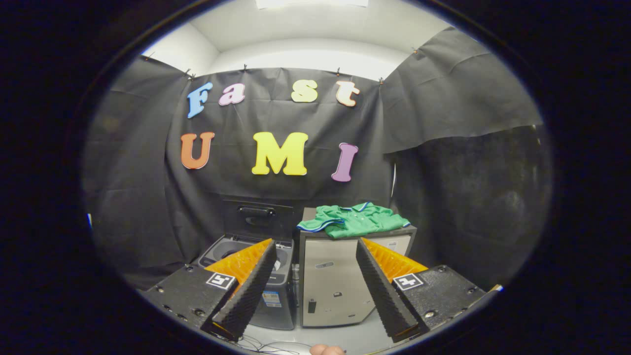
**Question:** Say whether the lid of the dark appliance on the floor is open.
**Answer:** Yes, it's open

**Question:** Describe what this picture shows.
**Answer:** A fisheye view past two gripper fingers shows a green garment on a pale boxy cabinet beside an open-lidded dark appliance, with colourful letters on black fabric behind them.

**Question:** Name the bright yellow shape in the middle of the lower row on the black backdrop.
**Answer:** The letter M

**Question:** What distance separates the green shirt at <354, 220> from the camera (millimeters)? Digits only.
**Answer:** 493

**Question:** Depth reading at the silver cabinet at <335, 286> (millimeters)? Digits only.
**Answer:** 472

